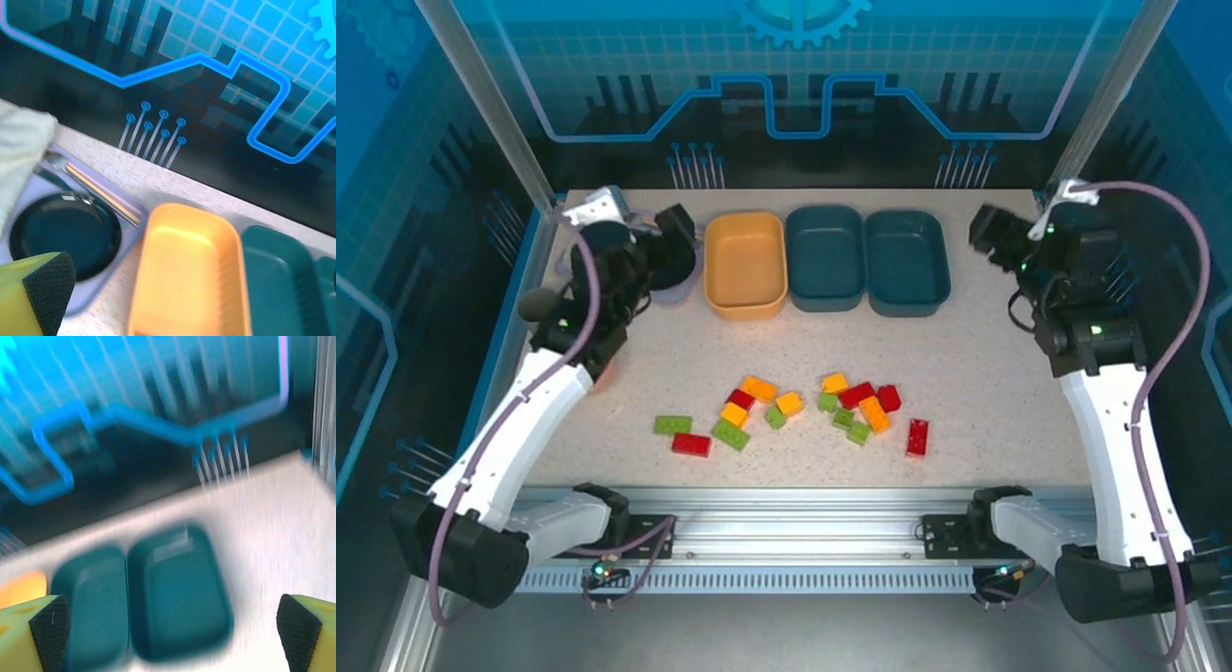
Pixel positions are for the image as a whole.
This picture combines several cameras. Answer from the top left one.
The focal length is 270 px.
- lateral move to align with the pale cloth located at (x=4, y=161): 31.0 cm to the left
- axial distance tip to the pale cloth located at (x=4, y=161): 30.4 cm
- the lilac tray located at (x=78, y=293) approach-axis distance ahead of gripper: 17.7 cm
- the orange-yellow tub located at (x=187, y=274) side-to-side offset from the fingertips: 2.8 cm to the left
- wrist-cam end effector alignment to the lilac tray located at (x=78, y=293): 16.8 cm to the left and 24.3 cm down
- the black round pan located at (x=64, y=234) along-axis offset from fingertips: 23.8 cm
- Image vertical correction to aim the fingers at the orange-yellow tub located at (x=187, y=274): Down
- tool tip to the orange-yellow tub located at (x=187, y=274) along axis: 25.6 cm
